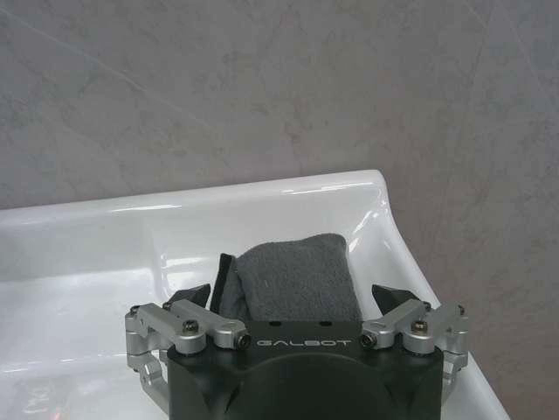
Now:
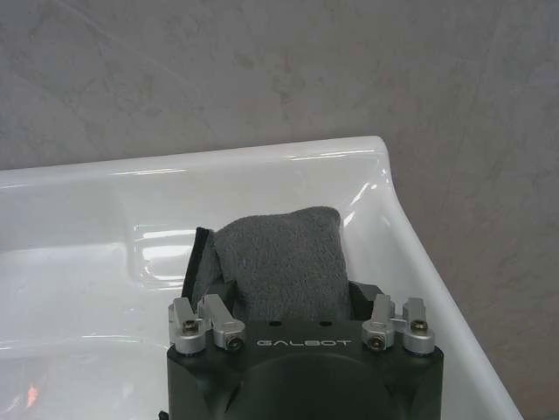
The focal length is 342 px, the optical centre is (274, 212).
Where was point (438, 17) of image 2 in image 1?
[425, 70]
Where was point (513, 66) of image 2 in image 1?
[491, 108]
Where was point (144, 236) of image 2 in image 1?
[169, 262]
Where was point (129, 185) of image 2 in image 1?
[157, 217]
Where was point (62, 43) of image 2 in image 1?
[105, 98]
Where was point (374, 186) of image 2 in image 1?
[375, 215]
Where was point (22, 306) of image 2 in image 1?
[60, 328]
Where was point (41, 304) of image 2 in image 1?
[78, 326]
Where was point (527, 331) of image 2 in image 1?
[522, 343]
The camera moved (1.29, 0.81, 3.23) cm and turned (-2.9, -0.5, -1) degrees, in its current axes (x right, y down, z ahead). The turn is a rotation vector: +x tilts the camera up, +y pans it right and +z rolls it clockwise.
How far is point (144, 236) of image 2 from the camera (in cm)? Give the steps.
Same point in image 1: (169, 262)
Lens distortion: small
With the camera's turn undone = (169, 262) rotated by (2.9, 0.5, 1) degrees = (172, 243)
Shift in x = 172 - 144 = 28 px
Pixels from centre = 172 - 274 = -102 px
Depth = (focal length · move right - pixels from centre · move ahead) / shift = (342 · 1.29 - (-102) · 3.23) / 28 = (441.18 - (-329.46)) / 28 = 770.64 / 28 = 27.5 cm
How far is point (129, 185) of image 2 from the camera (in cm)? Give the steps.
Same point in image 1: (157, 217)
Lens distortion: small
With the camera's turn undone = (157, 217) rotated by (2.9, 0.5, 1) degrees = (160, 198)
Shift in x = 160 - 129 = 31 px
Pixels from centre = 160 - 274 = -114 px
Depth = (focal length · move right - pixels from centre · move ahead) / shift = (342 · 1.29 - (-114) · 3.23) / 31 = (441.18 - (-368.22)) / 31 = 809.4 / 31 = 26.1 cm
